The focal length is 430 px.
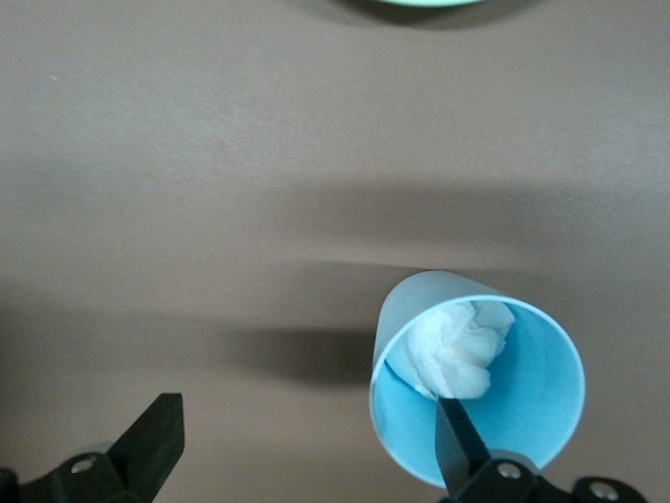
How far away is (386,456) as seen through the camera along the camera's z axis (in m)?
0.252

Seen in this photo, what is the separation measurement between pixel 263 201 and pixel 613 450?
0.816 ft

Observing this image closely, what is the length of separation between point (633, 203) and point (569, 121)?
56mm

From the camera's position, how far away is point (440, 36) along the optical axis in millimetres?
208

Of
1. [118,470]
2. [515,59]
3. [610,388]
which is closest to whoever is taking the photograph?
[118,470]

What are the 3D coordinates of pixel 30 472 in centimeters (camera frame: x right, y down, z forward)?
(-18.4, 13.4, 25.7)

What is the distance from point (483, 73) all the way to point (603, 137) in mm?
70

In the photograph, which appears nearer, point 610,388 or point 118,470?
point 118,470

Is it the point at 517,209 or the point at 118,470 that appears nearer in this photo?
the point at 118,470

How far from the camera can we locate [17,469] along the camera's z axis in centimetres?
25.7

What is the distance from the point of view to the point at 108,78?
0.214 m

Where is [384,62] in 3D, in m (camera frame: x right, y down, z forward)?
(0.024, -0.092, 0.210)

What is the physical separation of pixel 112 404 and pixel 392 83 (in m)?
0.235

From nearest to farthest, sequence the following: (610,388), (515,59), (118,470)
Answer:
(118,470), (515,59), (610,388)

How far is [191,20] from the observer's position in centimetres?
20.8

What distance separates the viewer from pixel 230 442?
0.251 m

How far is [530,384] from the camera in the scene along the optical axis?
0.182m

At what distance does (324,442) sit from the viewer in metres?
0.250

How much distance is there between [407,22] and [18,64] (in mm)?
192

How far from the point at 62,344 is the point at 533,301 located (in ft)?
0.863

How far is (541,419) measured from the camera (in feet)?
0.556

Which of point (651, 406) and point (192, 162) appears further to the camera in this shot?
point (651, 406)

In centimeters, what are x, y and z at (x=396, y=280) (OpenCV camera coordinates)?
(3.3, 1.6, 23.1)
